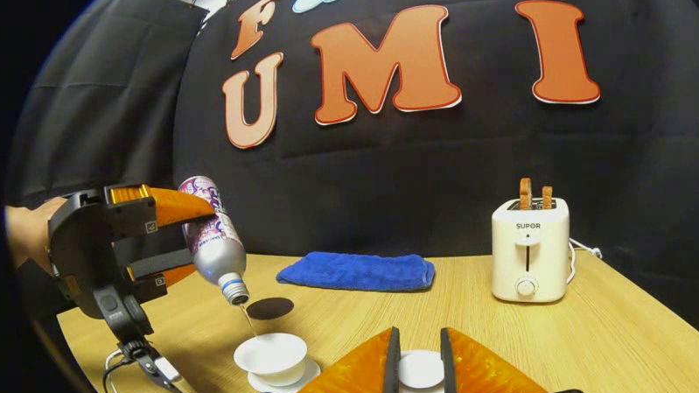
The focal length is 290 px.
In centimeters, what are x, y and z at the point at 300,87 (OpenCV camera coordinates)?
(-14.5, -32.4, 69.2)

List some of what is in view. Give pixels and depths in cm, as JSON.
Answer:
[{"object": "white toaster", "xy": [529, 249], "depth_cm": 29.8}, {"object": "dark round coaster", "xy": [269, 308], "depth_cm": 45.2}, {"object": "bottle", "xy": [214, 241], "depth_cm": 27.8}, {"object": "white teacup lid", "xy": [421, 377], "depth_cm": 9.5}, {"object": "wooden table", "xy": [624, 359], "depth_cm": 12.3}, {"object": "blue cloth", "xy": [357, 271], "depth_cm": 54.2}]

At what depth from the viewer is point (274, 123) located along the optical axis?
0.74 meters

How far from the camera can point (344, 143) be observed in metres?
0.64

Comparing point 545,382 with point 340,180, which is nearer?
point 545,382

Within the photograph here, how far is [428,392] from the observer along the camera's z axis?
8.7 centimetres

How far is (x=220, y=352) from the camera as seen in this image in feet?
1.01

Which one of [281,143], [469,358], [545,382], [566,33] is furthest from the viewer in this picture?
[281,143]

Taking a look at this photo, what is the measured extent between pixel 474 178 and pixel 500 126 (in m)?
0.13

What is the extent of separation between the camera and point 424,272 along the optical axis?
0.48 m

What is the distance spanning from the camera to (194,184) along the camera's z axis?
1.064 ft

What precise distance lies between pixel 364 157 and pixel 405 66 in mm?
248

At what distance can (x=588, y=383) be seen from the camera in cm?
12.2

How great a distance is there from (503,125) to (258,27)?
89.9 cm

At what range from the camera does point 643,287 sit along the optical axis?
1.039ft

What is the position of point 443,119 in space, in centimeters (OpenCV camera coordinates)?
(18.3, -17.8, 51.8)

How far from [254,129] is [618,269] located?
3.408ft

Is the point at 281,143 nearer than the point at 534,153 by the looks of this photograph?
No
